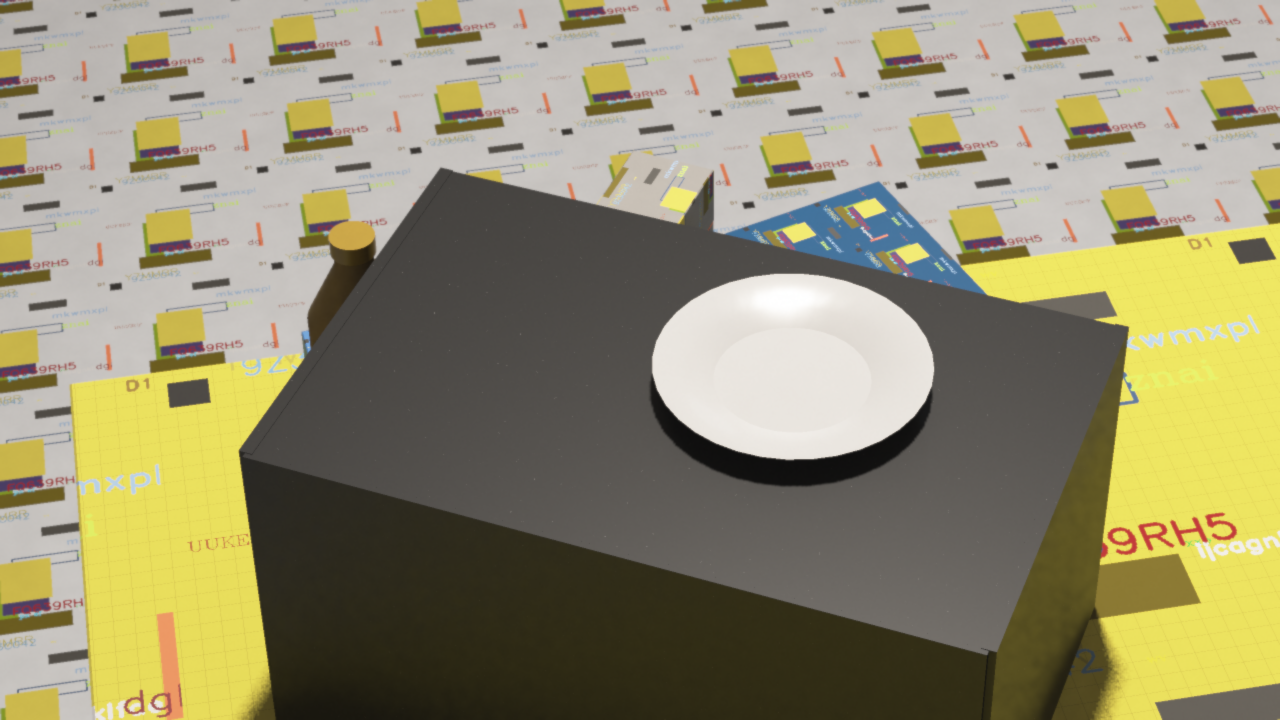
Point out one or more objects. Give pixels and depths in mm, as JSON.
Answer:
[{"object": "plate", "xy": [793, 366], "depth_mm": 1785}]

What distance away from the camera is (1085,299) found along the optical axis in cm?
220.8

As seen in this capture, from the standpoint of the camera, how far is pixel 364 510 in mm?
1728

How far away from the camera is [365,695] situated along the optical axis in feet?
6.030

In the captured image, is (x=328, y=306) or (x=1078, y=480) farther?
(x=328, y=306)

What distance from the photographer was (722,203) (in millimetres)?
3448

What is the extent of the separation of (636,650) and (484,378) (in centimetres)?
19.3

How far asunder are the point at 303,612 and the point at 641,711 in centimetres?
21.9

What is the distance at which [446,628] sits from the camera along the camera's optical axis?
5.800 ft

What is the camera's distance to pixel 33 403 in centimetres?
320.4

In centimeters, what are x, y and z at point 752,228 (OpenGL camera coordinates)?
(8.0, 9.3, -212.5)

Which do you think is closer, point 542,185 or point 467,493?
point 467,493

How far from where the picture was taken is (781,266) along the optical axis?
186.2 centimetres

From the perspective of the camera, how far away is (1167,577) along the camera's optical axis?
1992mm

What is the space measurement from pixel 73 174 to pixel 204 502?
1525 millimetres

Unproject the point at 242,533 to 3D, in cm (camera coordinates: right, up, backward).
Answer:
(-27.0, -11.8, -203.5)

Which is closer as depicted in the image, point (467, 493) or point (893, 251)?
point (467, 493)

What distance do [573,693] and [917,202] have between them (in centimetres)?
176.1
